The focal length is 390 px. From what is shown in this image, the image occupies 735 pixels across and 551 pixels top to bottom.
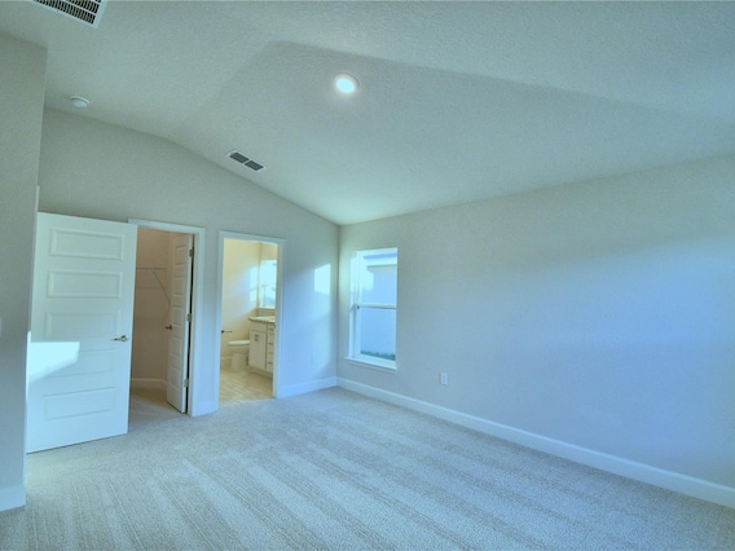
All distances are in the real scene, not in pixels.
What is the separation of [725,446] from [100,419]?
4.89 meters

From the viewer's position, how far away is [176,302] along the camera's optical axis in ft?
15.2

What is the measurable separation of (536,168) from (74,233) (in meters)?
3.98

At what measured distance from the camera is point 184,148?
425 cm

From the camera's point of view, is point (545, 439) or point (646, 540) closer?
point (646, 540)

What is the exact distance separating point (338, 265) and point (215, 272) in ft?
5.89

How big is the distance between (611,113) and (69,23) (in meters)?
3.42

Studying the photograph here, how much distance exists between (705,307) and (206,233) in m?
4.53

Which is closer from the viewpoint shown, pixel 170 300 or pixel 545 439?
pixel 545 439

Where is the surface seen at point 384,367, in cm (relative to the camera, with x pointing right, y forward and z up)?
(22, 486, -116)

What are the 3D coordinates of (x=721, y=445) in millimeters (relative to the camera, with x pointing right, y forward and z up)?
(2362, 2552, -1136)

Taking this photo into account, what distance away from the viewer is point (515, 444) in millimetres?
3536

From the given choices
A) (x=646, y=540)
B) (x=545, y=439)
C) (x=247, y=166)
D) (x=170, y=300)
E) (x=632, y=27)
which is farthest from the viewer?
(x=170, y=300)

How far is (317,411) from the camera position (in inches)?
172

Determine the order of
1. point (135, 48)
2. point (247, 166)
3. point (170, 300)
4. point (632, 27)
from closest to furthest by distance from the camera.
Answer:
point (632, 27) → point (135, 48) → point (247, 166) → point (170, 300)

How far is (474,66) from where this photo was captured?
2327mm

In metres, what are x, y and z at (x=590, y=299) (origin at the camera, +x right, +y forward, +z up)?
(1.84, 3.17, -0.20)

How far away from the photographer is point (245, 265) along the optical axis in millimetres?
7282

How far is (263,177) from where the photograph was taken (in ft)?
14.9

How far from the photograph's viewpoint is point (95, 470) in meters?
2.92

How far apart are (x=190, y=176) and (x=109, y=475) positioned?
291 cm

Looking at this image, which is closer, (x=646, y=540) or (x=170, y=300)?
(x=646, y=540)

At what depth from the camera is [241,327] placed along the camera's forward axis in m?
7.22
